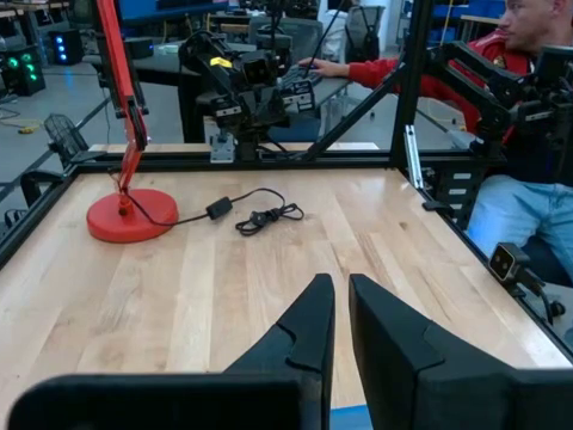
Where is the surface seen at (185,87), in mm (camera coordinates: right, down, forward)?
(-310, -393, 1206)

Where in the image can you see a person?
(561, 179)

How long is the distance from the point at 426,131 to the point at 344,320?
385.1 cm

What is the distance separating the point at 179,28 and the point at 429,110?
12.438ft

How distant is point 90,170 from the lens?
0.841m

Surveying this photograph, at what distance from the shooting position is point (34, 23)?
520.4 cm

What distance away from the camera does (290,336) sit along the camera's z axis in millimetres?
69

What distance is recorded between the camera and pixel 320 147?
88.7 centimetres

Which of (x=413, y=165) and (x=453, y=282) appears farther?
(x=413, y=165)

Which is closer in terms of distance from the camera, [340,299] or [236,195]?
[340,299]

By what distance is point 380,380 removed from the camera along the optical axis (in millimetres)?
77

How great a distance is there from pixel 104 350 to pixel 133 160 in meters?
0.231

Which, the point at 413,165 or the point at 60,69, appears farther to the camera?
the point at 60,69

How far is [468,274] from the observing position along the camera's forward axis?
57.1cm

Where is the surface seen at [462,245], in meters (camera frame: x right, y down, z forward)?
(0.297, 0.051, 0.638)

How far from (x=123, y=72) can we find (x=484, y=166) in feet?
2.785

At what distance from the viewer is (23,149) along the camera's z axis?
129.14 inches

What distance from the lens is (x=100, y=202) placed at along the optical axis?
0.669 m
